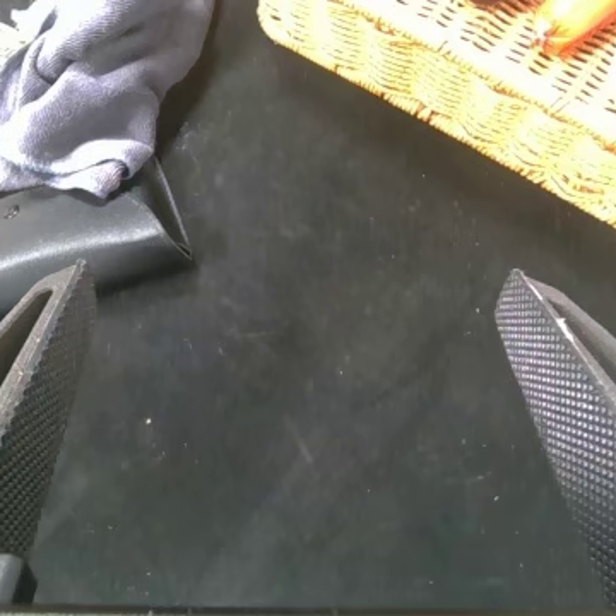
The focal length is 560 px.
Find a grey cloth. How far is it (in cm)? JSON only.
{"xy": [62, 130], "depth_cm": 29.8}
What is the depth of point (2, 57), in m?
0.31
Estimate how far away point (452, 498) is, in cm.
26.7
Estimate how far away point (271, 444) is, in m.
0.29
